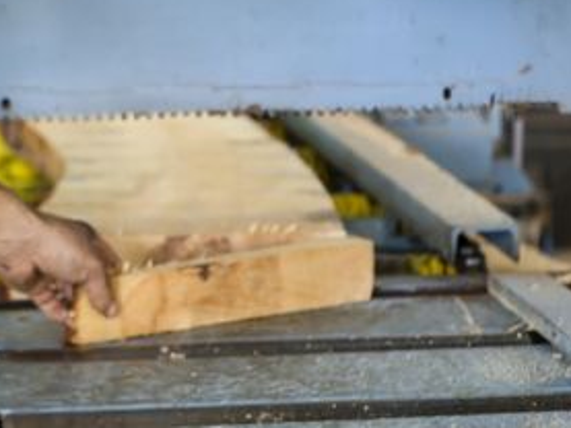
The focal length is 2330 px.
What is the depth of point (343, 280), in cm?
193.0
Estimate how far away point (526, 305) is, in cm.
187.8
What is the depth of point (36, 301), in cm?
187.9
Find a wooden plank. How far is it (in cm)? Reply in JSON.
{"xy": [200, 221], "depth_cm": 207.9}
